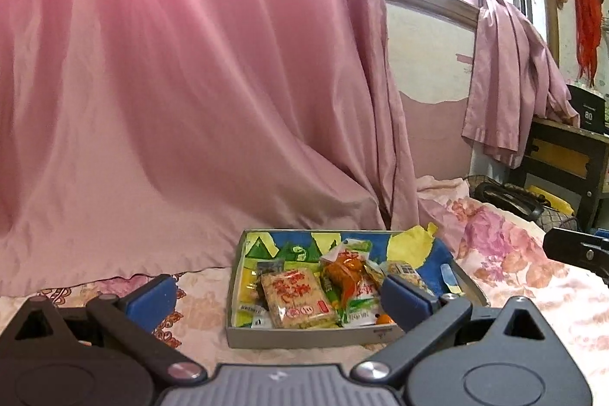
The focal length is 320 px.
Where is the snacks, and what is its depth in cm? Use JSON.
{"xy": [312, 295], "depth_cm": 39.7}
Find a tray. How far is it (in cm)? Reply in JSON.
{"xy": [303, 339], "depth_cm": 34.4}
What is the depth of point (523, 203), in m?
0.599
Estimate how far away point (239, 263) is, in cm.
48.8
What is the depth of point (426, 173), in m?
0.797
